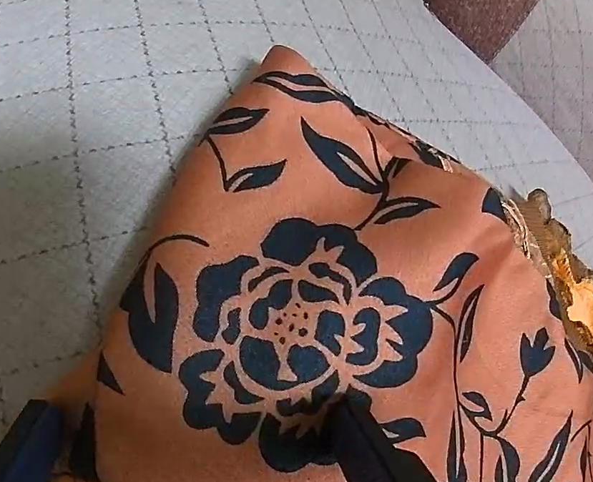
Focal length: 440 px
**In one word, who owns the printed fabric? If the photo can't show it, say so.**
Unknown

**does the point at (181,216) exceed 19 centimetres in distance from the camera
(Y/N)**
N

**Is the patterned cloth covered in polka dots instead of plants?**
No, it isn't

**depth of the orange garment at pixel (303,300)
Round it.**
approx. 13 centimetres

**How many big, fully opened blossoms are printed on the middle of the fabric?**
Just one

**Do you think the point at (347,222) or the point at (385,443) is closer to the camera?**
the point at (385,443)

